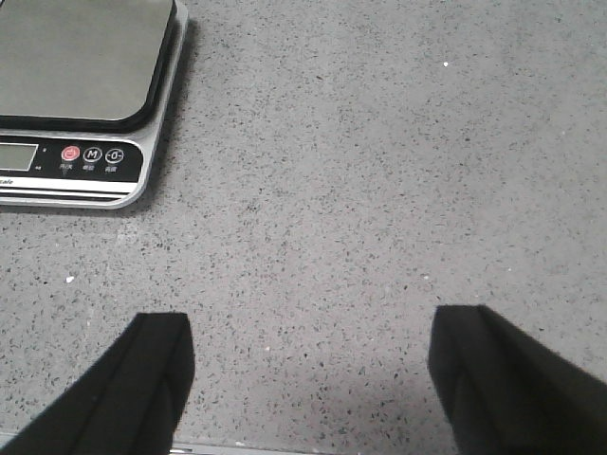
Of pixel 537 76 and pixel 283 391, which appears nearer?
pixel 283 391

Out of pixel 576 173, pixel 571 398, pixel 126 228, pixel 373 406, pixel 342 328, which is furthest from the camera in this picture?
pixel 576 173

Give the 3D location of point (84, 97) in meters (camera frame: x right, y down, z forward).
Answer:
(-0.149, -0.082, 0.324)

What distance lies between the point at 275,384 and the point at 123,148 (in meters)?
0.185

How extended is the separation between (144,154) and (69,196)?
0.054 metres

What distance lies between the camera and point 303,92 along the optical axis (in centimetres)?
38.1

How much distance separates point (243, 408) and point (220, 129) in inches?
7.93

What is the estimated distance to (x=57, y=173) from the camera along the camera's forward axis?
12.13 inches

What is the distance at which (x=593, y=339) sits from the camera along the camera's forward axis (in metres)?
0.280

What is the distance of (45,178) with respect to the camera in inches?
12.05

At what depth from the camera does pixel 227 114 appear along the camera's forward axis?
1.202ft

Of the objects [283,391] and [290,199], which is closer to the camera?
[283,391]

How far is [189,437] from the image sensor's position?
24.9cm

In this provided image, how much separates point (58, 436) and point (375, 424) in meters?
0.216

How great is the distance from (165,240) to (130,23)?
0.586 ft

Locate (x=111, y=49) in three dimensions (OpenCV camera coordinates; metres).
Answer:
(-0.140, -0.123, 0.348)

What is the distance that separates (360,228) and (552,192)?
5.56 inches

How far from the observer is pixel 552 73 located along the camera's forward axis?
1.300 feet

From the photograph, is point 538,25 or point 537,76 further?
point 538,25

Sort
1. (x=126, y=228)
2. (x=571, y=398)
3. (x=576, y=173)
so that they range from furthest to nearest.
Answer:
(x=576, y=173) → (x=126, y=228) → (x=571, y=398)

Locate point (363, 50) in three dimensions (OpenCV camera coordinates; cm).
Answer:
(5.5, -14.4, 40.8)

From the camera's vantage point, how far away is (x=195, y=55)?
40.0 centimetres

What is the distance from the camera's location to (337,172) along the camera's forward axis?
0.340 metres
